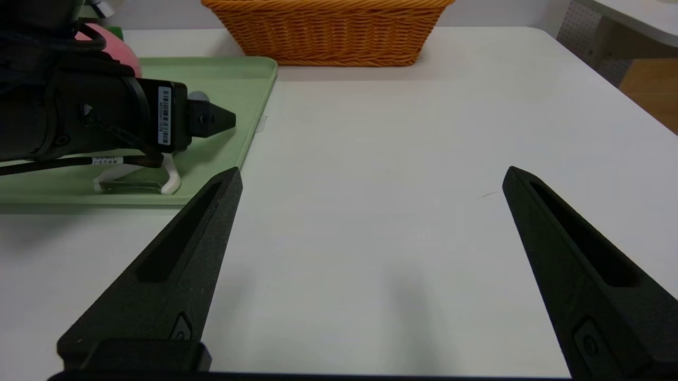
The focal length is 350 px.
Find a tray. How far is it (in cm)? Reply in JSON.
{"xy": [234, 78], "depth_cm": 42.3}
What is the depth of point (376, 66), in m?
0.446
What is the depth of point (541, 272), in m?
0.094
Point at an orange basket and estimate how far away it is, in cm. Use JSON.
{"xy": [302, 32], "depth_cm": 41.0}
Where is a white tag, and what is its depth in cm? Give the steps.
Pixel: (163, 90)
Opposite edges: (164, 87), (164, 144)
Apparent span = 144 - 87 = 57 px
Actual span ~ 4.1 cm
Depth = focal length * actual span / apparent span = 350 * 4.1 / 57 = 25.2 cm
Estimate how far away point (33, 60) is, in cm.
17.6
